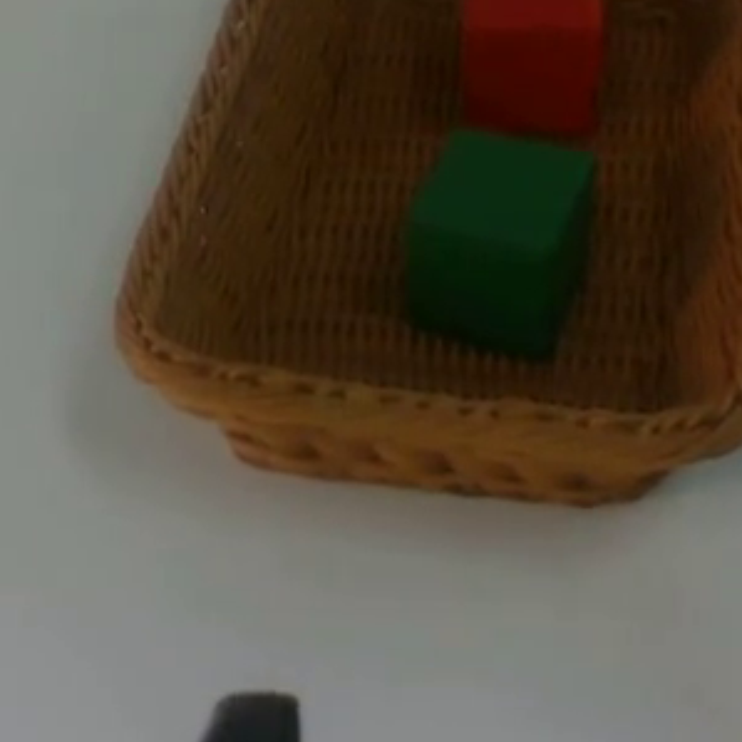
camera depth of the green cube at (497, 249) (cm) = 46.3
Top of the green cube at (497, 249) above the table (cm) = 6.4
